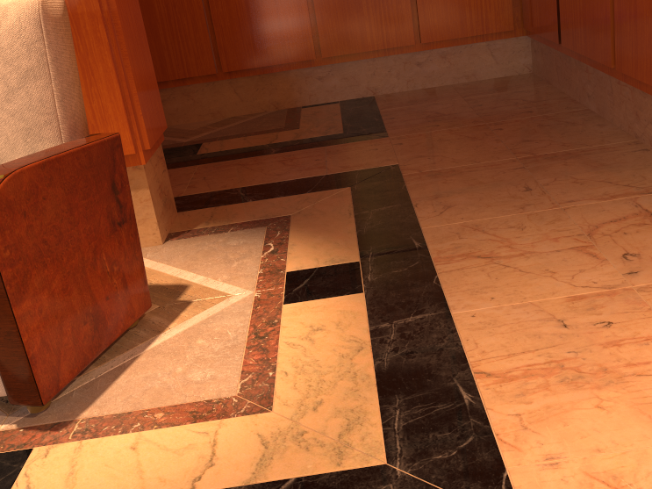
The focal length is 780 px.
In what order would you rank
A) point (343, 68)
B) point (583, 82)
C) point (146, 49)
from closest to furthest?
point (146, 49), point (583, 82), point (343, 68)

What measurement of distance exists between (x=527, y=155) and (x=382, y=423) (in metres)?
1.93

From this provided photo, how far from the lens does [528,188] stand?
2937mm

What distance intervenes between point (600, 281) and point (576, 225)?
432 mm

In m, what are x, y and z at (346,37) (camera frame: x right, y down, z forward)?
(0.13, -1.29, 4.79)

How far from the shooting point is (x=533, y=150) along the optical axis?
337cm

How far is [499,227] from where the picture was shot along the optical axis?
2621mm

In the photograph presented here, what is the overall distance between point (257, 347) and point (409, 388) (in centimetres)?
49

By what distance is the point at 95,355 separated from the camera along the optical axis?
2.11 meters

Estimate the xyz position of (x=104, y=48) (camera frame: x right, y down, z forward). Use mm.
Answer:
(-754, -669, 2671)

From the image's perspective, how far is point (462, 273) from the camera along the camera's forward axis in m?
2.34

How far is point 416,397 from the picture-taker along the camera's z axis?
1.78 meters

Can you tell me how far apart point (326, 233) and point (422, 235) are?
37 centimetres

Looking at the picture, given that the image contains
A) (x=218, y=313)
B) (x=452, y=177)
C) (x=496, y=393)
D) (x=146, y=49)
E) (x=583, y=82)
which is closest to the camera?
(x=496, y=393)

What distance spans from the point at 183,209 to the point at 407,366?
5.62ft

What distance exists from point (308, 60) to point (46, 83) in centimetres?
292

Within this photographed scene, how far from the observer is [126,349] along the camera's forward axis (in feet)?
7.30

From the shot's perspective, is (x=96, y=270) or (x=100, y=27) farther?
(x=100, y=27)

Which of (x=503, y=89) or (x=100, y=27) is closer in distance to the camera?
(x=100, y=27)

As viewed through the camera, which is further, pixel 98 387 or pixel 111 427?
pixel 98 387

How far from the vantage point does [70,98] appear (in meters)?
2.16

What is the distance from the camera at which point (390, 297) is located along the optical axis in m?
2.27

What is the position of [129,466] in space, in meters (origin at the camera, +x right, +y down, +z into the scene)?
(-0.42, 0.48, 1.72)
